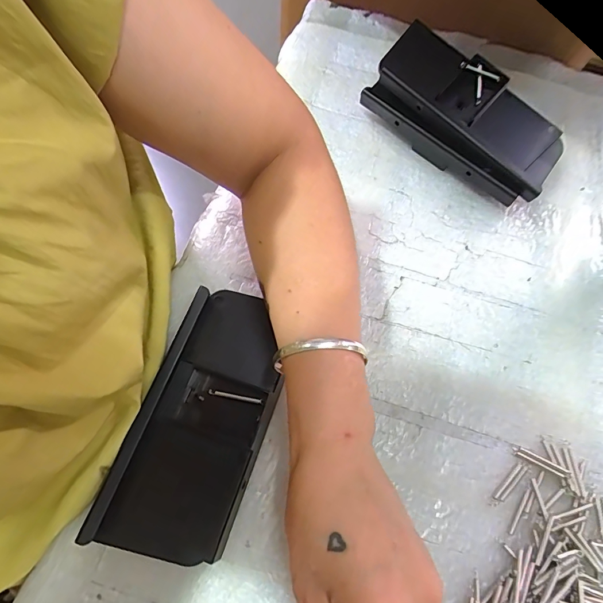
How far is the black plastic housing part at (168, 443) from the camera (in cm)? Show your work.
Endpoints: (260, 298), (136, 553)
Real size ~ 19.1 cm
Size in the image = sqrt((260 - 136)**2 + (553 - 298)**2) = 284 px
Focal length ~ 390 px
Distance = focal length * real size / size in the image = 390 * 19.1 / 284 = 26.2 cm
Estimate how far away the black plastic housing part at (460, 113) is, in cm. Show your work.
Endpoints: (383, 57), (548, 176)
Real size ~ 18.3 cm
Size in the image = sqrt((548 - 383)**2 + (176 - 57)**2) = 203 px
Distance = focal length * real size / size in the image = 390 * 18.3 / 203 = 35.2 cm
